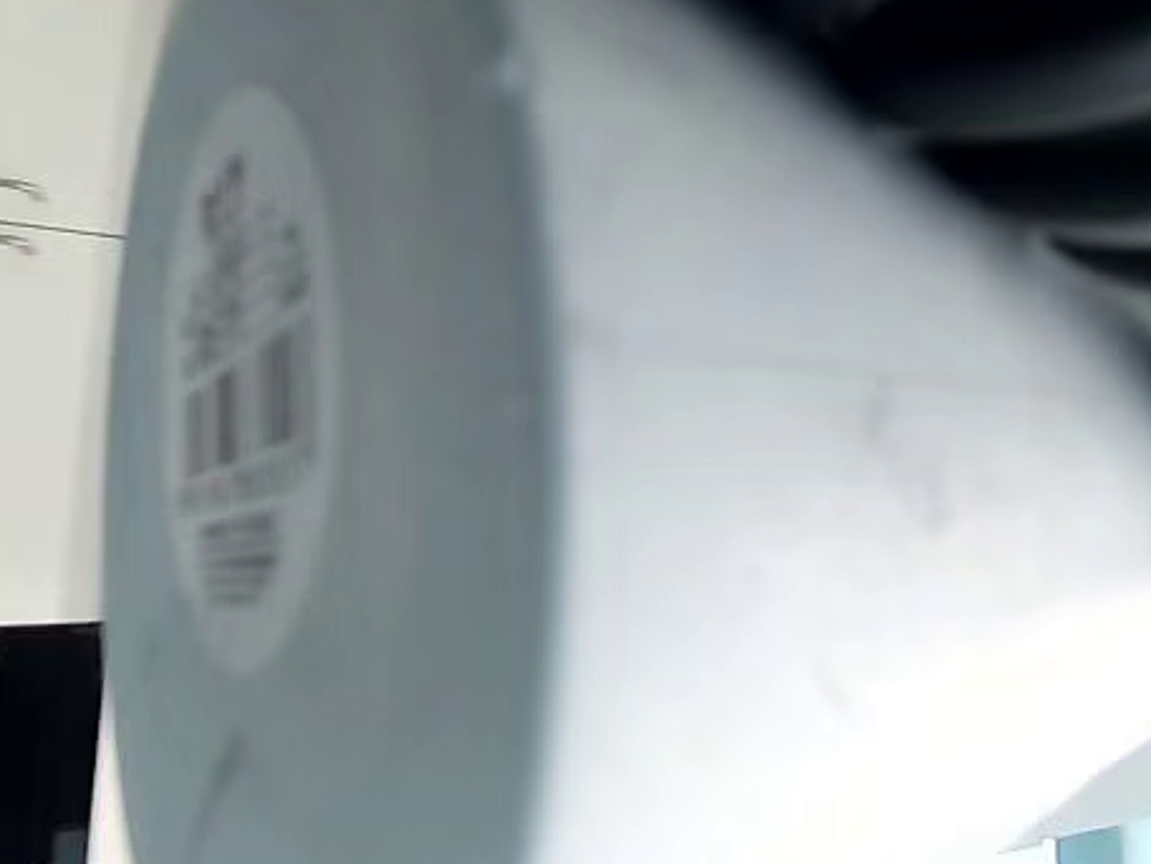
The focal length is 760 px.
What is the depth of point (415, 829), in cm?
5.1
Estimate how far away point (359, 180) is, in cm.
5.6
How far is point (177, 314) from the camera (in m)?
0.079
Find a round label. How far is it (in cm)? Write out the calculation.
Position in the image: (248, 390)
Endpoints: (242, 670), (256, 92)
Size in pixels = √((256 - 242)² + (670 - 92)²) = 578 px
Actual size ≈ 5.0 cm
Distance from the camera = focal length × actual size / size in pixels = 760 × 5.0 / 578 = 6.6 cm
